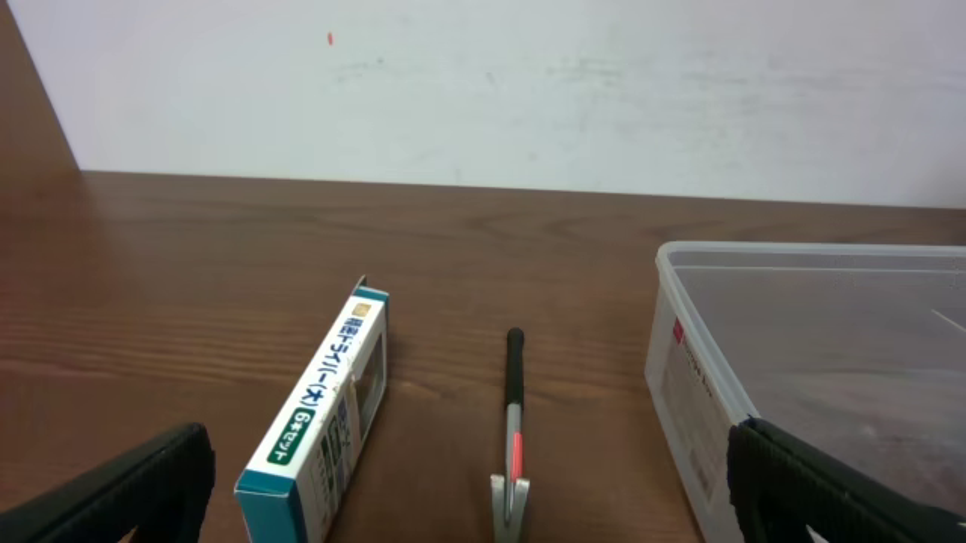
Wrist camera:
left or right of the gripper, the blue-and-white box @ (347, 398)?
left
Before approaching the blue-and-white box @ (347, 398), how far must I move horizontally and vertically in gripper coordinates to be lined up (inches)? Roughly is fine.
It's 3in left and 4in down.
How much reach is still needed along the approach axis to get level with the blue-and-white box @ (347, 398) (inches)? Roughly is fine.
Around 5in forward.
